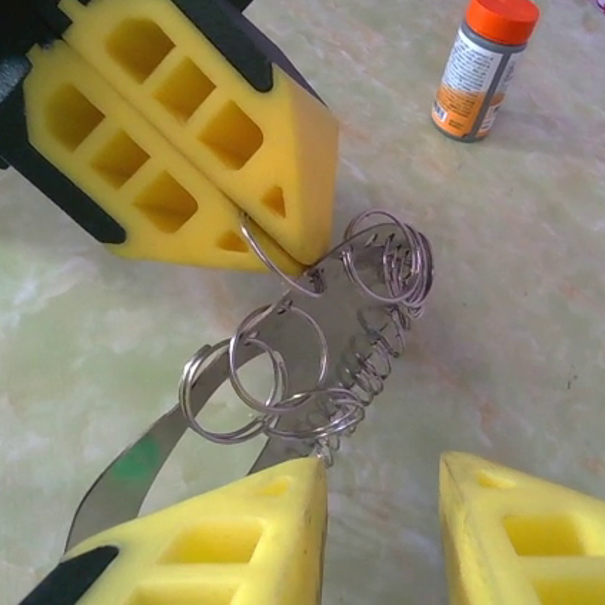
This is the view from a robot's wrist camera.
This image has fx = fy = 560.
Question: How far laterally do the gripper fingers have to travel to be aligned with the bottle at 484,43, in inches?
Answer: 3.1 inches to the right

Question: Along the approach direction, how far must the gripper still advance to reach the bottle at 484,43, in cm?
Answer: about 36.2 centimetres

